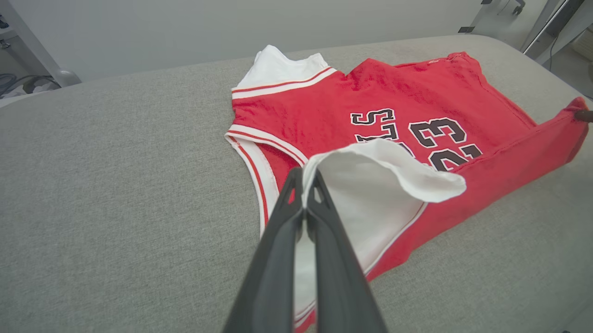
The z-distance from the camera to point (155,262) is 18.9 centimeters.
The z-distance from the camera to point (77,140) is 25.5 centimeters.
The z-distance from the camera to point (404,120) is 30.1 centimeters.
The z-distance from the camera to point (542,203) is 25.8 centimeters.
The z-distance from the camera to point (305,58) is 40.5 centimeters.
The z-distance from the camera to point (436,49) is 45.8 centimeters.
